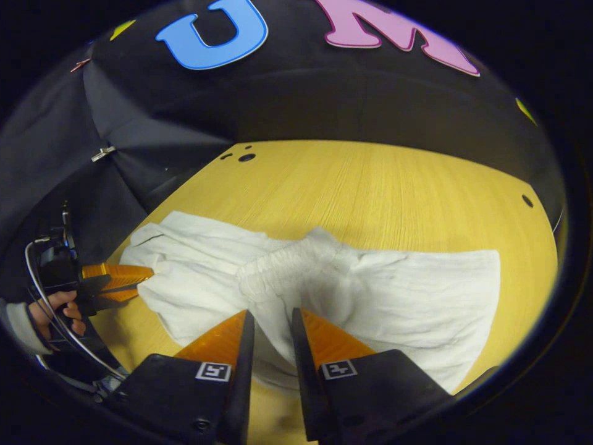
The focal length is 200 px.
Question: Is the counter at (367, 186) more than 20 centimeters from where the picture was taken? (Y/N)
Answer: Y

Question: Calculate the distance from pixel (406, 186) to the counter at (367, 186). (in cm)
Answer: 8.3 centimeters

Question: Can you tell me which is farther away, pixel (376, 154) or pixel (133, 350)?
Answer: pixel (376, 154)

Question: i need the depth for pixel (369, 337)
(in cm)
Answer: 13.4 centimeters

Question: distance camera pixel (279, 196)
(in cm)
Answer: 36.8 centimeters

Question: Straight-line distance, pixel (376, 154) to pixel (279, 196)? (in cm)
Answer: 28.1 centimeters

